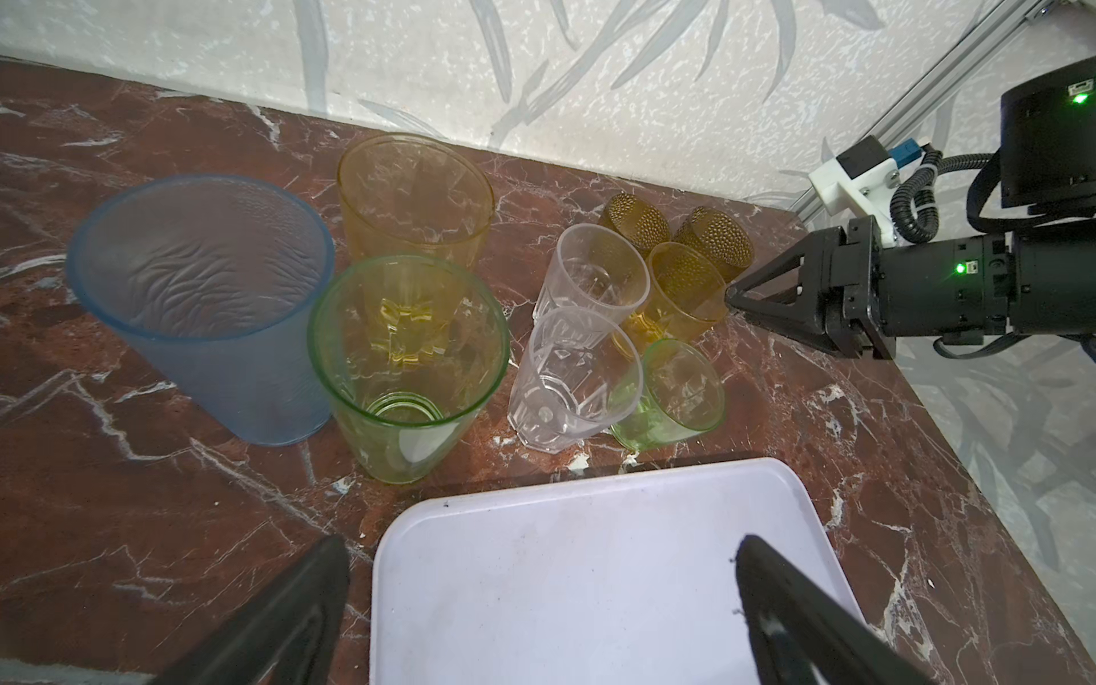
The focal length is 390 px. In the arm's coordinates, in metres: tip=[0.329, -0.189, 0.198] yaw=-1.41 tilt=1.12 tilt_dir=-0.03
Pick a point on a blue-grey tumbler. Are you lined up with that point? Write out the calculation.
Blue-grey tumbler: at (196, 297)
Where the gripper would land if lowered straight down: (436, 601)
Error right in the picture ≈ -0.154 m
Error up in the picture ≈ 0.119 m
Picture right, in the arm's axes = (cos(yaw), sin(yaw)) = (cos(-1.41), sin(-1.41)) = (0.160, -0.987)
Picture up, in the arm's axes = (-sin(yaw), cos(yaw)) = (0.987, 0.160)
Move = error right × picture right + error up × picture up = -0.154 × (0.160, -0.987) + 0.119 × (0.987, 0.160) = (0.093, 0.171) m
New position = tip + move = (0.329, -0.189) + (0.093, 0.171) = (0.422, -0.018) m
Length of the move = √(0.093² + 0.171²) = 0.195 m
Lined up (within 0.02 m)? 0.195 ≥ 0.02, so no
